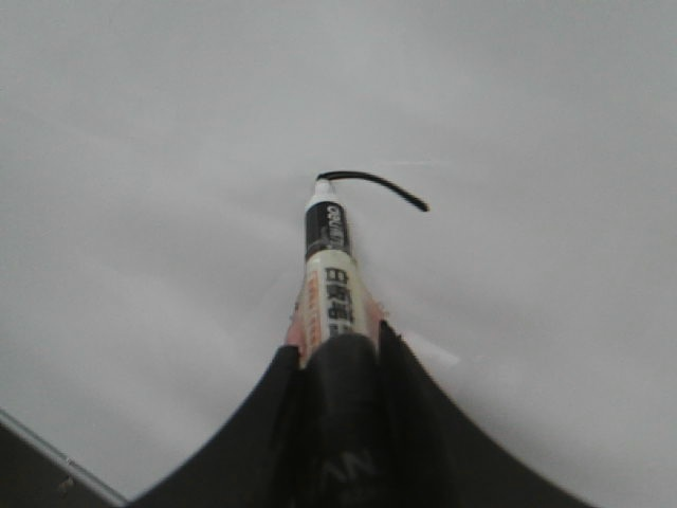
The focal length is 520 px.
Q: Of the point at 143,290 and the point at 514,243, which lies nearer to the camera?
A: It's the point at 514,243.
Q: distance the point at 332,451 and the point at 620,286
I need it in millimeters.
A: Straight line: 148 mm.
Q: How far does the point at 332,451 lie from the point of view of this shot in millimeters?
A: I'd estimate 73 mm.
Q: which one closer to camera, the point at 620,286 or the point at 92,49?
A: The point at 620,286 sits closer.
Q: Tell me how far into the scene the point at 23,237 sits, measured from the camera. I need it in millimeters.
A: 271 mm or so.
Q: What's the z-distance of the point at 607,180 from the camera in millimeters?
A: The depth is 191 mm.
